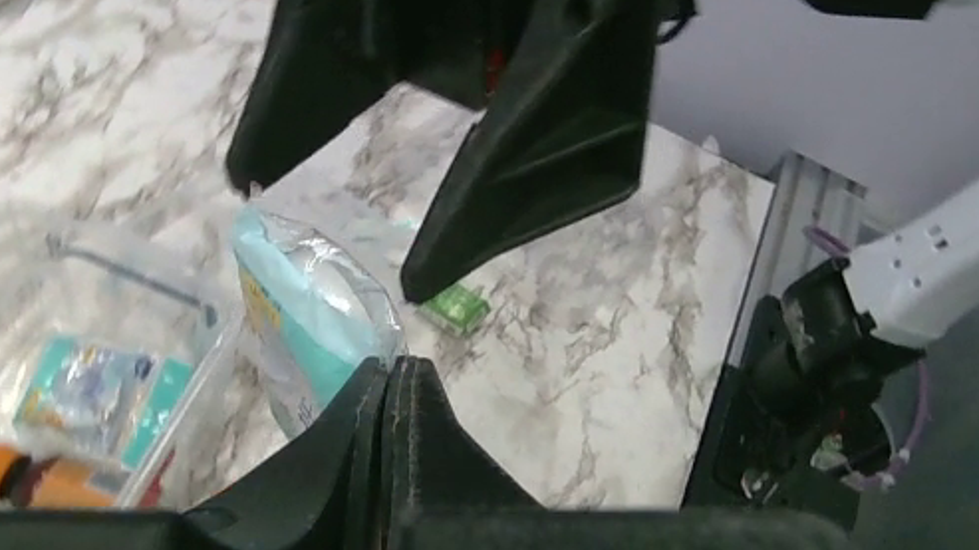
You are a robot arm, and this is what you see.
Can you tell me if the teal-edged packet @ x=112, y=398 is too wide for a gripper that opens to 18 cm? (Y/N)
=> N
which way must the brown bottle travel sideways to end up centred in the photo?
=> right
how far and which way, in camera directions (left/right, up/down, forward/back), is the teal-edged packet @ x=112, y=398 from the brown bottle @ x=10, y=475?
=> 4 cm to the right, 4 cm up and 4 cm forward
